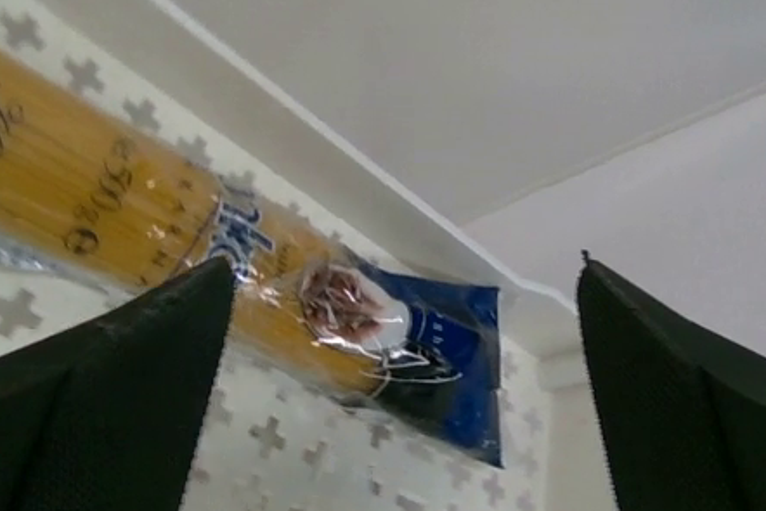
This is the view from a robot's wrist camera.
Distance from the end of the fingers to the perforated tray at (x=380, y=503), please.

172 millimeters

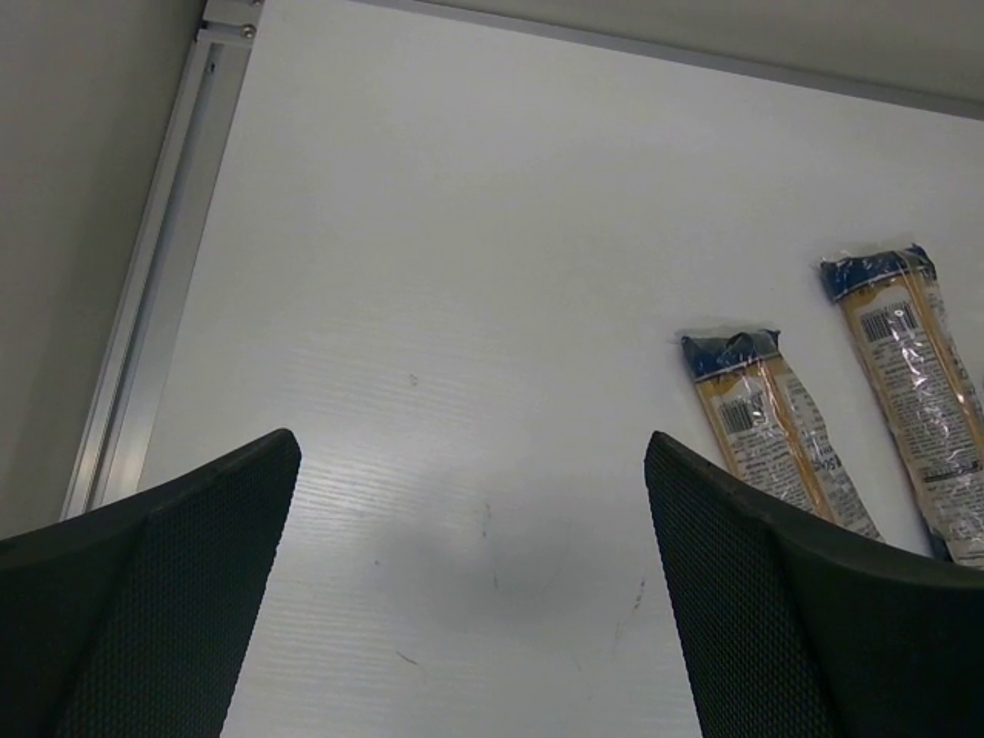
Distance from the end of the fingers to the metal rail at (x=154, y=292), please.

336 millimeters

